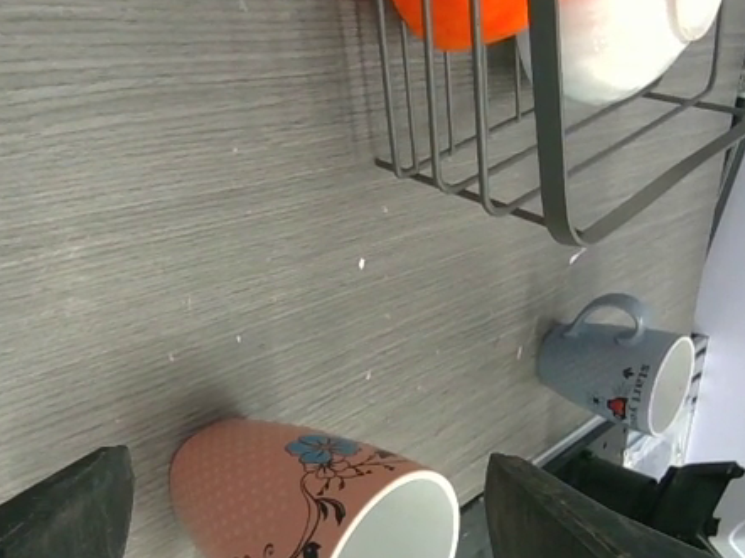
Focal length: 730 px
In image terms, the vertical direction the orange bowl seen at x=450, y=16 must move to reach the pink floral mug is down.
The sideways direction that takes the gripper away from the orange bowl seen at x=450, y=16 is left.
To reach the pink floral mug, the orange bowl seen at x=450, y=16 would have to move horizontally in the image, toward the left.
